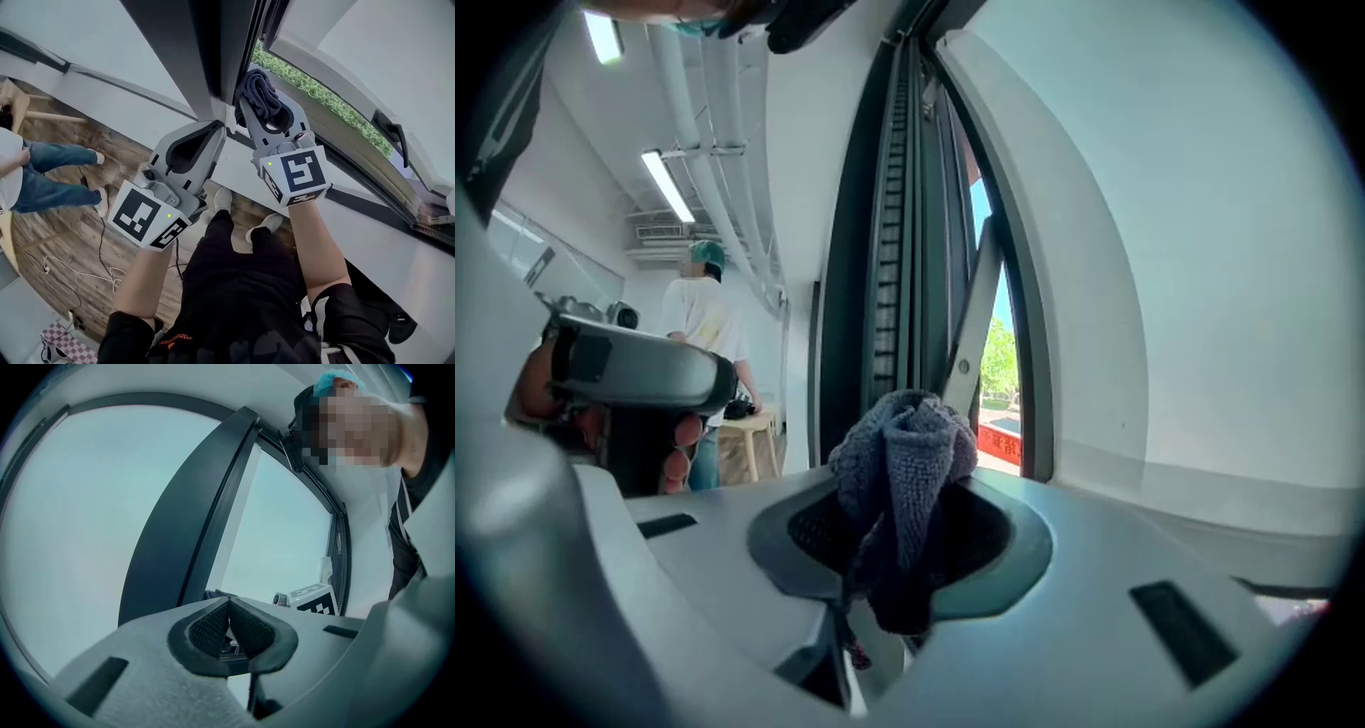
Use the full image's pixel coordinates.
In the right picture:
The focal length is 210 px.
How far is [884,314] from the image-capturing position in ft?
0.44

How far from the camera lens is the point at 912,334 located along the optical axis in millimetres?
138

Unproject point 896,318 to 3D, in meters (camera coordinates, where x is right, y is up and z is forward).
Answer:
(-0.007, 0.025, 0.135)

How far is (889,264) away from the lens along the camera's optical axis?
135 mm

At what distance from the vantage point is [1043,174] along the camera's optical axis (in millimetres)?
164

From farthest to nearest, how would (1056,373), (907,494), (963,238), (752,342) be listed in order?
1. (752,342)
2. (963,238)
3. (1056,373)
4. (907,494)

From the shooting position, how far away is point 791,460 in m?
2.52

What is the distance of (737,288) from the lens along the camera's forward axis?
2.98 m

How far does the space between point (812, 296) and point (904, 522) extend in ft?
7.67

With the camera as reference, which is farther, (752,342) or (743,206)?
(752,342)

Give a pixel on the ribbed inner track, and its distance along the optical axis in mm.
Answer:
(894,211), 138 mm

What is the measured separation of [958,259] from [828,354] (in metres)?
0.16

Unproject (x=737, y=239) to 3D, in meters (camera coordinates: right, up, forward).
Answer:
(-1.375, 0.952, 1.331)

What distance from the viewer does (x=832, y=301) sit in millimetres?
151

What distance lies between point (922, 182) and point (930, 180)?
11 mm

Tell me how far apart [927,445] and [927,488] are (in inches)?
0.62

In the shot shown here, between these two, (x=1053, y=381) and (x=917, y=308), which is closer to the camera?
(x=917, y=308)

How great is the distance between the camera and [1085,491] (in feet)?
0.52
